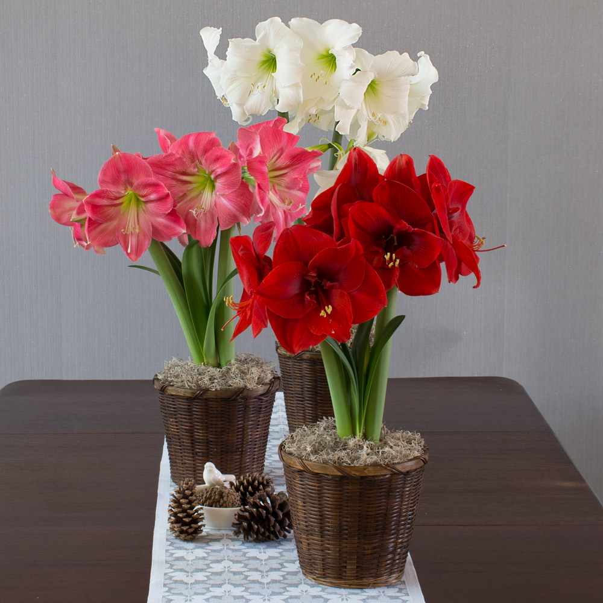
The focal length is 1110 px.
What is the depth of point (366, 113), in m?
1.620
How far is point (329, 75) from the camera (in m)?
1.636
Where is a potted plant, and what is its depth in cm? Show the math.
Position in the image: (204, 228)
Edges: (183, 138), (219, 464)
Span in pixels = sqrt((219 - 183)^2 + (464 - 138)^2) = 328 px
True span ≈ 47.5 cm
Distance from the camera = focal length * true span / span in pixels = 1110 * 47.5 / 328 = 160.7 cm
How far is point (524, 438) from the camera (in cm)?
203.3
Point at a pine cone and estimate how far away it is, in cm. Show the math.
Position in the image: (185, 512)
Edges: (184, 480), (186, 539)
Span in pixels = sqrt((186 - 184)^2 + (539 - 480)^2) = 59 px
True span ≈ 8.7 cm
Distance from the camera = focal length * true span / span in pixels = 1110 * 8.7 / 59 = 163.7 cm
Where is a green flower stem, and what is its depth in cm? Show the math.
Position in the image: (380, 372)
Edges: (371, 441), (394, 284)
Span in pixels = sqrt((394 - 371)^2 + (441 - 284)^2) = 159 px
True span ≈ 21.1 cm
Distance from the camera = focal length * true span / span in pixels = 1110 * 21.1 / 159 = 147.3 cm
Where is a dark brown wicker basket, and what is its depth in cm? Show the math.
Position in the image: (352, 519)
Edges: (287, 488), (407, 546)
Span in pixels = sqrt((407 - 287)^2 + (546 - 488)^2) = 133 px
True span ≈ 17.4 cm
Distance from the camera = focal length * true span / span in pixels = 1110 * 17.4 / 133 = 145.2 cm
